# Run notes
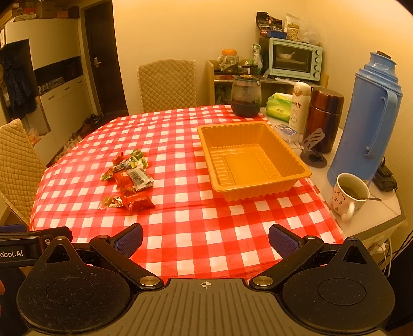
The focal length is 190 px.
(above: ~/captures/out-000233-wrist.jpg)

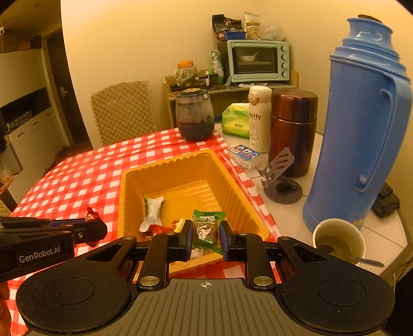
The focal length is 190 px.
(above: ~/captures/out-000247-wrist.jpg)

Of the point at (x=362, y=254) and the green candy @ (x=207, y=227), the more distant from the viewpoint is the point at (x=362, y=254).
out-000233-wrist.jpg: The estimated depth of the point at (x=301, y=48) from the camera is 40.5 in.
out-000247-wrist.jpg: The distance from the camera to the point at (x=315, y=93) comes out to 38.1 in.
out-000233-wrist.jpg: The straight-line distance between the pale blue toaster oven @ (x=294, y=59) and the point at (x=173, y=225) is 56.1 in.
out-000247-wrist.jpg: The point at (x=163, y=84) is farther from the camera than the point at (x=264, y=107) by 31.5 in.
